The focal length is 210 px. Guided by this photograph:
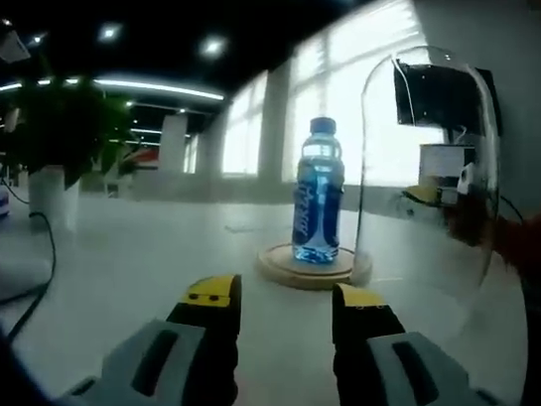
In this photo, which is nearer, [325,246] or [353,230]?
[325,246]

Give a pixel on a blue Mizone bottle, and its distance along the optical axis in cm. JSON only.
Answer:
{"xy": [317, 205], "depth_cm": 28.1}

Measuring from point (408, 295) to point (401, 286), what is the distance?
0.086 ft

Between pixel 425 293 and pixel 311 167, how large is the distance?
0.755 ft

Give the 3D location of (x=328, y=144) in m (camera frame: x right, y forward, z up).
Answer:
(0.078, 0.271, 0.080)

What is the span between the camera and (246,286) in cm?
24.4

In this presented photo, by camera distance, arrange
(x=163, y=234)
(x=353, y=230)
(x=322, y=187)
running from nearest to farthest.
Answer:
1. (x=322, y=187)
2. (x=163, y=234)
3. (x=353, y=230)

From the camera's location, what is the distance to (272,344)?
0.139 metres

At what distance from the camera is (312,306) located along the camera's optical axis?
201 mm

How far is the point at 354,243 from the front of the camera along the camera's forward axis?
459 millimetres

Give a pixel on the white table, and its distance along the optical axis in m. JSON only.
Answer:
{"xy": [148, 256], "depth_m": 0.292}

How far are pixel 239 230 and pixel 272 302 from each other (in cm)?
35.0

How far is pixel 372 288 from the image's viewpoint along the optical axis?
229mm

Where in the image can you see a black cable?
[51, 257]

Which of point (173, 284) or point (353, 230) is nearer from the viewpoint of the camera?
point (173, 284)

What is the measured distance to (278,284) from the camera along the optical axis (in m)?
0.253

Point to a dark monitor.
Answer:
(446, 97)

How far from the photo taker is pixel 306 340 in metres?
0.144

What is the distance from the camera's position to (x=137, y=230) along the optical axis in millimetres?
425

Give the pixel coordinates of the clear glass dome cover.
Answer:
(428, 162)

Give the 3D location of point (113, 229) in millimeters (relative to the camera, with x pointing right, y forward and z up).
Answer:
(-374, 393, -69)

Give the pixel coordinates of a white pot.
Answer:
(53, 172)

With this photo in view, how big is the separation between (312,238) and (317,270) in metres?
0.047
